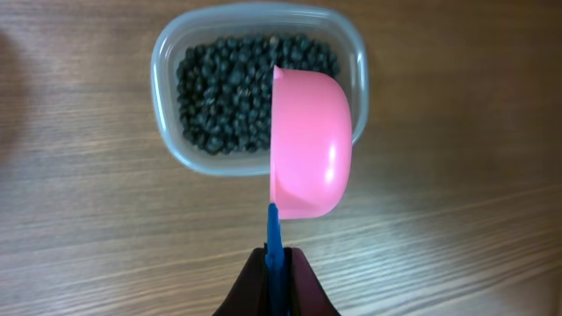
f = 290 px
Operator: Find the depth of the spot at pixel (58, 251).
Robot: 10.0 in
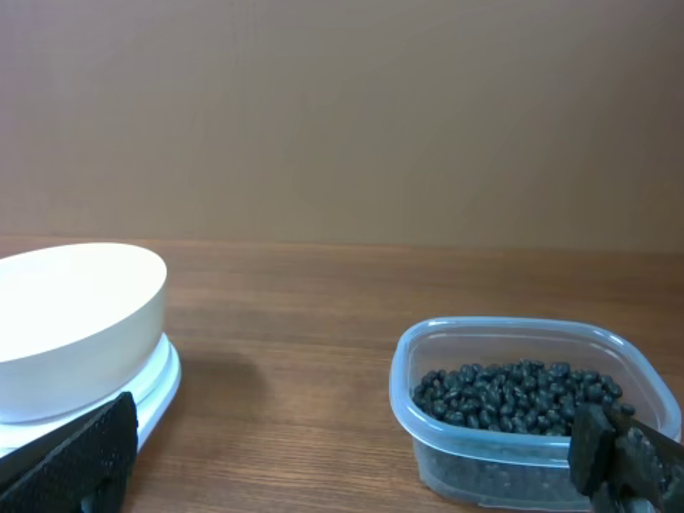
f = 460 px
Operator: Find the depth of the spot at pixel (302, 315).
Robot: 18.9 in
